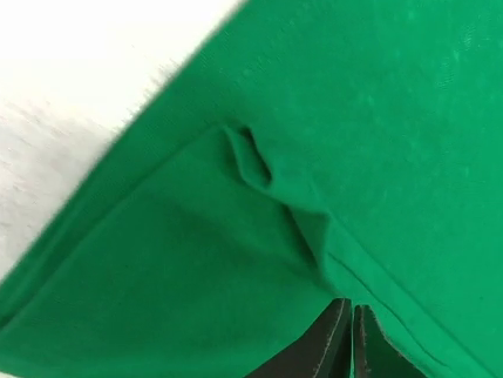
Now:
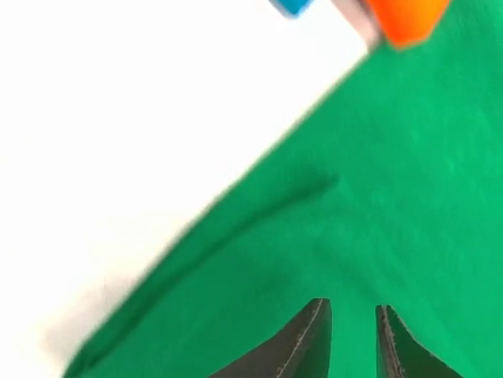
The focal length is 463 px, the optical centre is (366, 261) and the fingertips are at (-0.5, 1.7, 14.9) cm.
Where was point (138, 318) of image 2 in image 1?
[56, 263]
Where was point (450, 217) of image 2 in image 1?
[454, 123]
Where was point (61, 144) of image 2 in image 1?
out of view
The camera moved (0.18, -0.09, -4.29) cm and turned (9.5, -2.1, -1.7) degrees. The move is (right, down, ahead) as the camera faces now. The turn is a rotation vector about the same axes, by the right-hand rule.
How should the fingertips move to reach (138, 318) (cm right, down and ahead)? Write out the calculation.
Match in image 1: (56, 263)
Lens distortion: small
Corrected for the turn = (56, 263) rotated by (-9.5, 2.1, 1.7) degrees = (75, 331)
Disparity in x = 75 − 138 = -63 px
Pixels from centre = 75 − 366 = -291 px
Depth = (focal length × move right − pixels from centre × move ahead) / disparity = (463 × 0.18 − (-291) × (-4.29)) / (-63) = (83.34 − 1248.39) / (-63) = -1165.05 / (-63) = 18.5 cm
Right of the camera = (x − centre x) × depth / focal length = (138 − 366) × 18.5 / 463 = -9.1 cm
Down from the camera = (y − centre y) × depth / focal length = (318 − 261) × 18.5 / 463 = 2.3 cm
From the fingertips = (right, down, depth) − fingertips = (-9.1, 2.3, 18.5) − (-0.5, 1.7, 14.9) = (-8.6, 0.6, 3.6) cm
Between the fingers? no
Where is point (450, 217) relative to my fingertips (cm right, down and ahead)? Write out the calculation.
Match in image 1: (454, 123)
Lens distortion: small
Corrected for the turn = (454, 123) rotated by (-9.5, 2.1, 1.7) degrees = (471, 205)
Disparity in x = 471 − 450 = 21 px
Pixels from centre = 471 − 366 = 105 px
Depth = (focal length × move right − pixels from centre × move ahead) / disparity = (463 × 0.18 − 105 × (-4.29)) / 21 = (83.34 − (-450.45)) / 21 = 533.79 / 21 = 25.4 cm
Right of the camera = (x − centre x) × depth / focal length = (450 − 366) × 25.4 / 463 = 4.6 cm
Down from the camera = (y − centre y) × depth / focal length = (217 − 261) × 25.4 / 463 = -2.4 cm
From the fingertips = (right, down, depth) − fingertips = (4.6, -2.4, 25.4) − (-0.5, 1.7, 14.9) = (5.1, -4.1, 10.5) cm
Between the fingers? no
